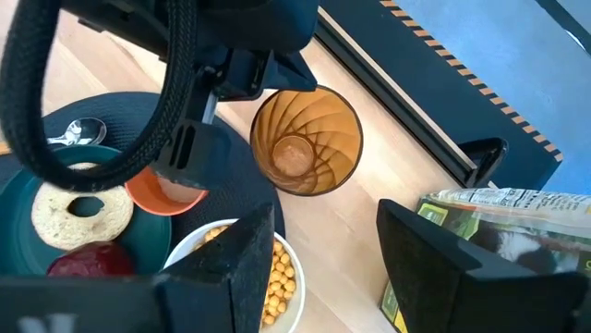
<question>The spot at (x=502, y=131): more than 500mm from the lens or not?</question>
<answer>yes</answer>
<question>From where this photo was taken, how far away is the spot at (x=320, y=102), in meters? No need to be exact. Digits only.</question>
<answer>0.26</answer>
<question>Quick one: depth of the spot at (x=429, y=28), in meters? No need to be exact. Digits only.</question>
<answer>1.32</answer>
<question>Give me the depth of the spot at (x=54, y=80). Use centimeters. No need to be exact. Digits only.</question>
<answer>38</answer>
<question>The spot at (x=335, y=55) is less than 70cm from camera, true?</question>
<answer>yes</answer>
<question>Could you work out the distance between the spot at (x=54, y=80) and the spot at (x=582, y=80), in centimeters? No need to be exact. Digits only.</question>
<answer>193</answer>
